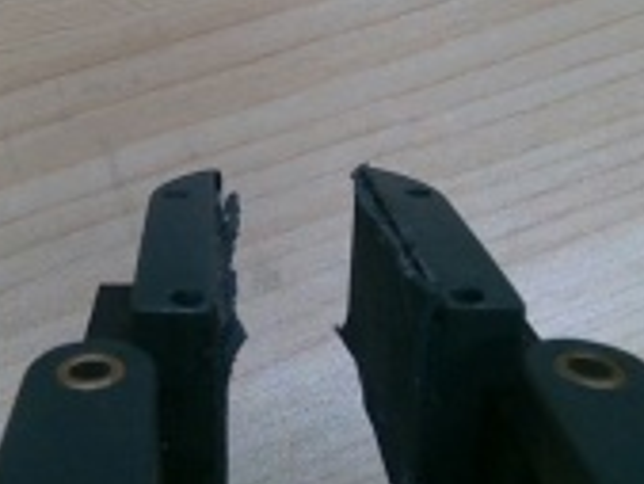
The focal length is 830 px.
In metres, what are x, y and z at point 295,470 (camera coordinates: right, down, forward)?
(-0.005, 0.038, 0.140)

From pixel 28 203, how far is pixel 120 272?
0.077ft

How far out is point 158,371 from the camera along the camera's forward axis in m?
0.079

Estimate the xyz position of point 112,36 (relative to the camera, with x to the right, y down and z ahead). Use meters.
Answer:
(-0.046, -0.045, 0.176)

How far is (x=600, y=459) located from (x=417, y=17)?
0.142m

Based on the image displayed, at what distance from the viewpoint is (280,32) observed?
7.20 inches

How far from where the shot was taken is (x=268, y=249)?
0.518ft

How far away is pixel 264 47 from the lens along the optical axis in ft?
0.591

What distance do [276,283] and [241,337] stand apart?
0.013 meters

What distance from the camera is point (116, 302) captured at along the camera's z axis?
0.088 meters

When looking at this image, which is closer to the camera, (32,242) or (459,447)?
(459,447)

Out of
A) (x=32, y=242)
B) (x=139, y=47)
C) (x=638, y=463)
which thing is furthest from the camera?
(x=139, y=47)

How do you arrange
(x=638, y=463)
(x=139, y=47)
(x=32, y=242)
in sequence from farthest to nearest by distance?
(x=139, y=47), (x=32, y=242), (x=638, y=463)

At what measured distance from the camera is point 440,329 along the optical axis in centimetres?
7.9

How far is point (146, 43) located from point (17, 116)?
3.3cm

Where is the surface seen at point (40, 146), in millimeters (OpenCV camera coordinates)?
(-57, -19, 160)

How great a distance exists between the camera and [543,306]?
6.36 inches

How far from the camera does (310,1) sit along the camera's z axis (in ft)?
0.617

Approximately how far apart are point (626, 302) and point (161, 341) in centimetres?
11.1

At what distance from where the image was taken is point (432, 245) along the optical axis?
0.284ft

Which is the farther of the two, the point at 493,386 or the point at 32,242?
the point at 32,242

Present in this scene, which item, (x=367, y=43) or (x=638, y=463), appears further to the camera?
(x=367, y=43)
